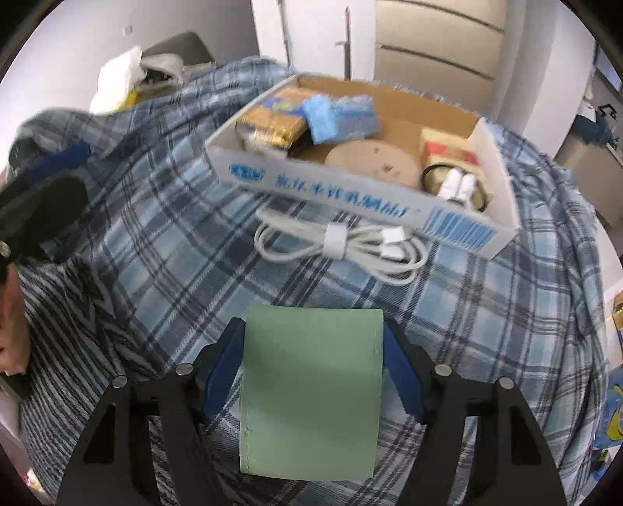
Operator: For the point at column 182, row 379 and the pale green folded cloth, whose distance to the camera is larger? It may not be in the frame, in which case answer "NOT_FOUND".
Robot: The pale green folded cloth
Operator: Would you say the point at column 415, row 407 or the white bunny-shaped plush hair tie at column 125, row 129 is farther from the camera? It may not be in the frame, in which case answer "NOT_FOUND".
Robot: NOT_FOUND
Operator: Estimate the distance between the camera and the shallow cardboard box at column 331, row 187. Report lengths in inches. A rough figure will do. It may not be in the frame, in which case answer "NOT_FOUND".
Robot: 6 in
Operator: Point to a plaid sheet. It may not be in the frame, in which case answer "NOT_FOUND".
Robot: column 175, row 217
